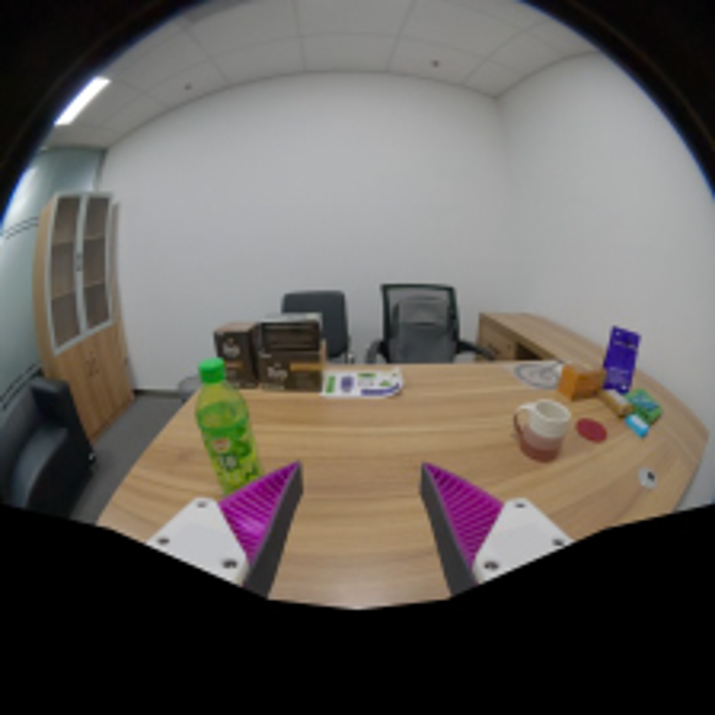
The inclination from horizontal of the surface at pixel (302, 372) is 88°.
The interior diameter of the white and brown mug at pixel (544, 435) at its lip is 0.064 m.
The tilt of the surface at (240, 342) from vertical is 3°.
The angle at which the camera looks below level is 21°.
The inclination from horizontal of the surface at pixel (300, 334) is 85°.
